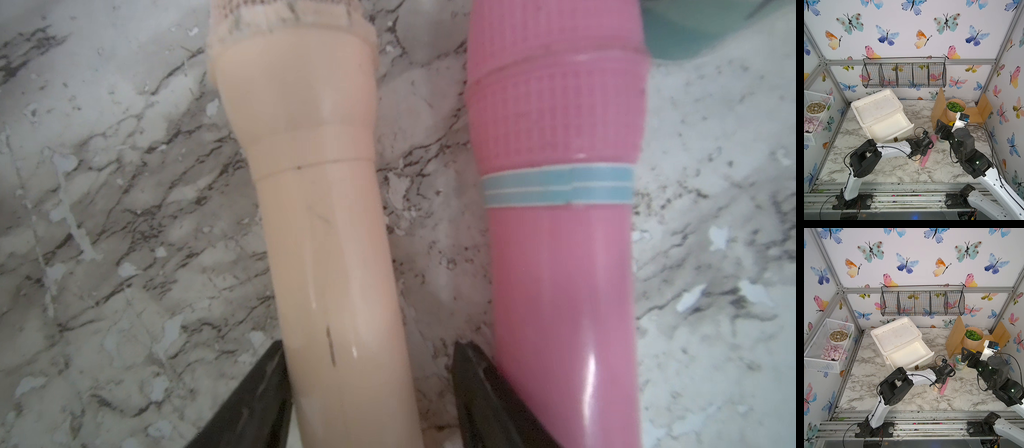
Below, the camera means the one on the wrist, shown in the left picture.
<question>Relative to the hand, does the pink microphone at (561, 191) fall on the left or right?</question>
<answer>right</answer>
